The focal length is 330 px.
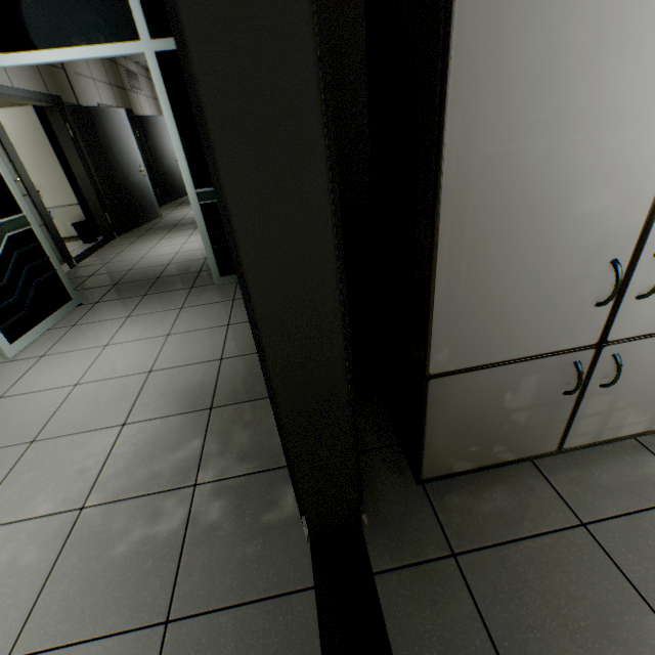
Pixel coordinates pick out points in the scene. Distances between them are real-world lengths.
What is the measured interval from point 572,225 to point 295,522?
1.38 m

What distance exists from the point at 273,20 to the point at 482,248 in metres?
0.64

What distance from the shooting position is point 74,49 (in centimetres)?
249

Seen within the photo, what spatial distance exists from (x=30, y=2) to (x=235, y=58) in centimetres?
333

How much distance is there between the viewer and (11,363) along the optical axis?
262 cm

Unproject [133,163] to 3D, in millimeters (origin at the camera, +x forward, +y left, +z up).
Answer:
(6504, 3852, 3262)

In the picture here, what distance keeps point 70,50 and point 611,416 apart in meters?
4.11

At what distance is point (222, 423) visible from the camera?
1.83 m

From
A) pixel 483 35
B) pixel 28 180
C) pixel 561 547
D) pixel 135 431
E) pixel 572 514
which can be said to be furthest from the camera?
pixel 28 180

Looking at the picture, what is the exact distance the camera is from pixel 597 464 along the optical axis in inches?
55.1

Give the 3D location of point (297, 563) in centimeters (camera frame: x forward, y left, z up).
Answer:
(120, 11, -86)

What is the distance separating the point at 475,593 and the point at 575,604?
0.96ft

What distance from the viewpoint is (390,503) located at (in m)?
1.35

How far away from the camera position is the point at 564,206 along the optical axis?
814mm

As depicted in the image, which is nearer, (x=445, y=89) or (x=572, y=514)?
(x=445, y=89)

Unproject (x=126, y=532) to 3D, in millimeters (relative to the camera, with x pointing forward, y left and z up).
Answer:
(1358, 834, -851)

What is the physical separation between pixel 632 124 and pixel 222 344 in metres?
2.41

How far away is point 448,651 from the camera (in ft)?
3.15

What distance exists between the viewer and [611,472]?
136 cm

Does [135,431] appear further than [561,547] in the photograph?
Yes

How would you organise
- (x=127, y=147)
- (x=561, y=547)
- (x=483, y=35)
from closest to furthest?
1. (x=483, y=35)
2. (x=561, y=547)
3. (x=127, y=147)

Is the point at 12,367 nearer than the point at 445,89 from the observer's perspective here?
No

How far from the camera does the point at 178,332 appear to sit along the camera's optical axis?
2.78 m
